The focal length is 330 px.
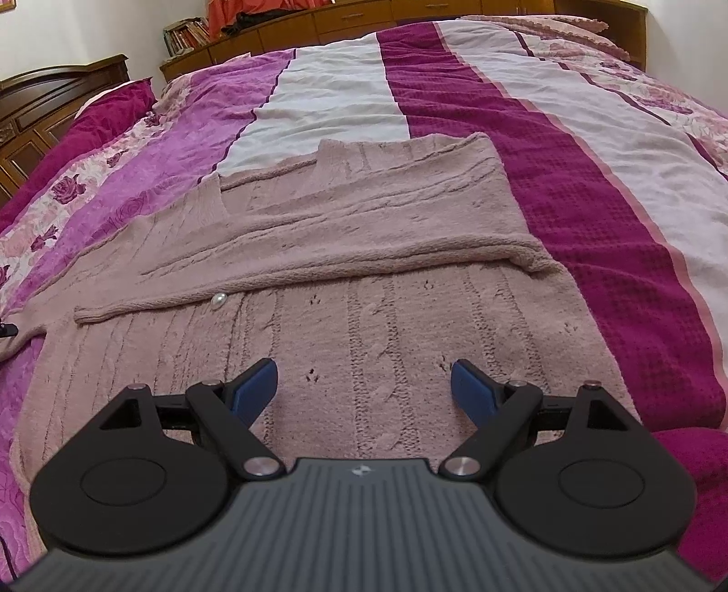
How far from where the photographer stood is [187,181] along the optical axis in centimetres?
43.7

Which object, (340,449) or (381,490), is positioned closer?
(381,490)

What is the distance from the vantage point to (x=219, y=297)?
216 mm

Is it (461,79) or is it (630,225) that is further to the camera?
(461,79)

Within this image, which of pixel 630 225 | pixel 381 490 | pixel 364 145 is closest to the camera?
pixel 381 490

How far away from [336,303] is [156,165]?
607 millimetres

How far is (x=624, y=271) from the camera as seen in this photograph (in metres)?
0.17

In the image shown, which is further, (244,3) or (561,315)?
(244,3)

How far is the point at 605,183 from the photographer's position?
0.23 meters

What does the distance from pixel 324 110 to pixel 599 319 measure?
0.50 metres

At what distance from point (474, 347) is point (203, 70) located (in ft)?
4.46

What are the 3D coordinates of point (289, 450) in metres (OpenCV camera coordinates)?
(-0.035, 0.080, 0.147)

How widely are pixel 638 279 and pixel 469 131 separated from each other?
0.26 m

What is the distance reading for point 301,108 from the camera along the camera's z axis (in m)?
0.55

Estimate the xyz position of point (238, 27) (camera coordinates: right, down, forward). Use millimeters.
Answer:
(-846, -1748, 1710)

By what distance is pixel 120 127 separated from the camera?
91.2cm

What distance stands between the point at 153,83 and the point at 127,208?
2185 mm

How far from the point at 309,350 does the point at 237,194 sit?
0.25 meters

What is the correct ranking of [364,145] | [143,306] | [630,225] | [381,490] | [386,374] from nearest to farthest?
[381,490] → [386,374] → [630,225] → [143,306] → [364,145]

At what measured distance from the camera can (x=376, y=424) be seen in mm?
148

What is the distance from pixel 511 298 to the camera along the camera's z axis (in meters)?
0.17

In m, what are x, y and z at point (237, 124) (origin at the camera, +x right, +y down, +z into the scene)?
(-0.260, -0.333, 0.619)

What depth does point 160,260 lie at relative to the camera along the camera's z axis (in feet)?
0.96
